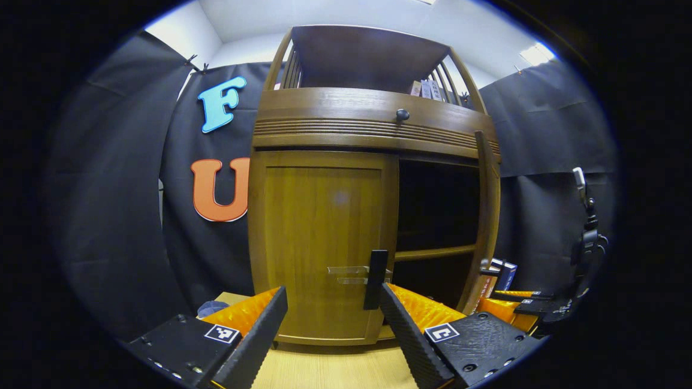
Comparing how far the spot at (x=194, y=123) and the wooden shoe cabinet @ (x=368, y=112) are from the camera, the nearer is the wooden shoe cabinet @ (x=368, y=112).
As the crow flies, the spot at (x=209, y=127) to the dark knob @ (x=403, y=114) is 79 cm.
From where the picture was taken, the dark knob @ (x=403, y=114) is about 30 cm away.
